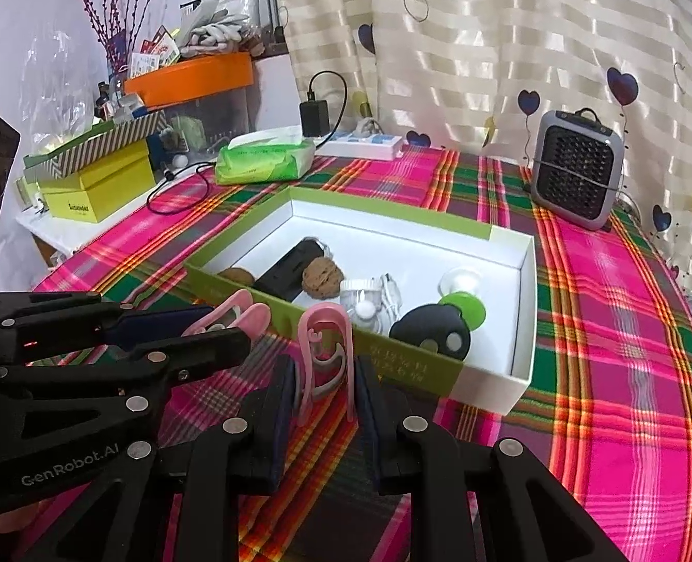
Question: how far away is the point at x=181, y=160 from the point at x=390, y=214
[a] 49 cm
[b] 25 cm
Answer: [a]

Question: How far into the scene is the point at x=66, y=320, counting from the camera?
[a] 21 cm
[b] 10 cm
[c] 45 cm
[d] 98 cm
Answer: [b]

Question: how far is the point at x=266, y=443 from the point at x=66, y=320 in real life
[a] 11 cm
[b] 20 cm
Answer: [a]

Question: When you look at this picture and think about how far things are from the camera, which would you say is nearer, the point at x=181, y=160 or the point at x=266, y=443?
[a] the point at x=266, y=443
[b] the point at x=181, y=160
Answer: [a]

